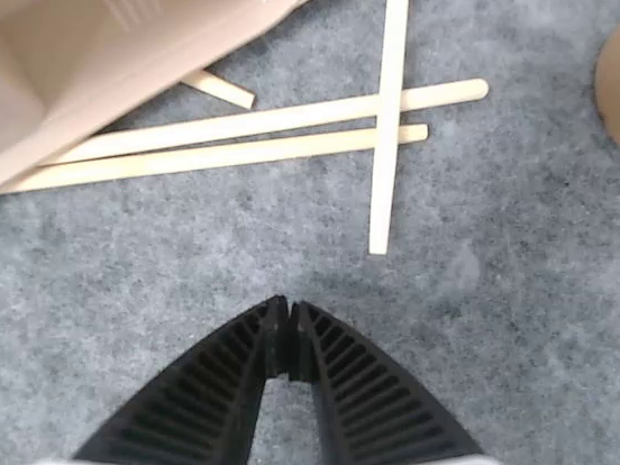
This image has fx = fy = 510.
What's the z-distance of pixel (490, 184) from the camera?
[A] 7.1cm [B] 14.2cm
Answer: [B] 14.2cm
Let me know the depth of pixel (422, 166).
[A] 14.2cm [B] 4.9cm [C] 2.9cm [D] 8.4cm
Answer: [A] 14.2cm
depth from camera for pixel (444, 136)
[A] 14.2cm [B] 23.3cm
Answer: [A] 14.2cm
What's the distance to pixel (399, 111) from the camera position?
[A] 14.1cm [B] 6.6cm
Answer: [A] 14.1cm
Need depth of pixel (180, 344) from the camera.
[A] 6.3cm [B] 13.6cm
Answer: [B] 13.6cm
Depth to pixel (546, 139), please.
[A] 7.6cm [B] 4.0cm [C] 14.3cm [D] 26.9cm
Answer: [C] 14.3cm
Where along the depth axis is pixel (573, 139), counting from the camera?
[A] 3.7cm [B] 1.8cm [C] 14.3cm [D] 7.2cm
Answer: [C] 14.3cm
